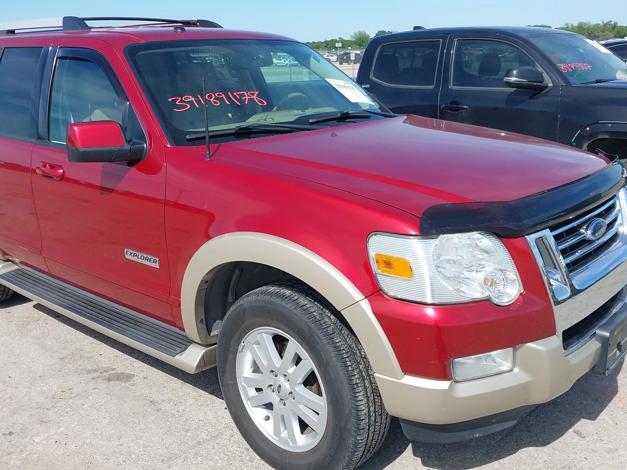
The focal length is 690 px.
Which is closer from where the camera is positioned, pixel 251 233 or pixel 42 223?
pixel 251 233

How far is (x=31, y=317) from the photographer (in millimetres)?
4849

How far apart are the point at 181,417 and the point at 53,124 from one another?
1.79 meters

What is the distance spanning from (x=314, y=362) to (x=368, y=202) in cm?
66

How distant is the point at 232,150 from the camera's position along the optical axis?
313cm

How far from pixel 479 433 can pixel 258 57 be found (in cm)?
244

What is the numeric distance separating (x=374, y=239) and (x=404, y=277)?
0.17 meters

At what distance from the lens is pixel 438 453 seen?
313 cm

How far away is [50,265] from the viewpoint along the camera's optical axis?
4.08 m

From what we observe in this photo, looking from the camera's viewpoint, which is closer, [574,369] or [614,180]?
[574,369]

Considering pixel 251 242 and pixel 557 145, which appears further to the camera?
pixel 557 145

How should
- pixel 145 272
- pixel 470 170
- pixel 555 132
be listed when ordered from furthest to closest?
pixel 555 132, pixel 145 272, pixel 470 170

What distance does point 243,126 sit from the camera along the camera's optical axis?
3.40m

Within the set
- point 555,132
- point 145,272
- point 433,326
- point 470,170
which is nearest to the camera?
point 433,326

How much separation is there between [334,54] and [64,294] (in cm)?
5238

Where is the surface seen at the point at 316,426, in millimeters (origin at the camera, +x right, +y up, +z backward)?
(12, -764, -2769)

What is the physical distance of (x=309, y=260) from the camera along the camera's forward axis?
8.47ft

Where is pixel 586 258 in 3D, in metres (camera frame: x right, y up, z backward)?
(1.12, -0.10, -2.84)

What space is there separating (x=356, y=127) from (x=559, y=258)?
139cm

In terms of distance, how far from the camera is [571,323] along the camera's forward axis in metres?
2.65

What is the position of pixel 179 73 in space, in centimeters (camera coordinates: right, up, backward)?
(-70, 84, -352)

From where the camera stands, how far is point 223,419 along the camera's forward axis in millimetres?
3449

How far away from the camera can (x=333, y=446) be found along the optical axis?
2.68 m
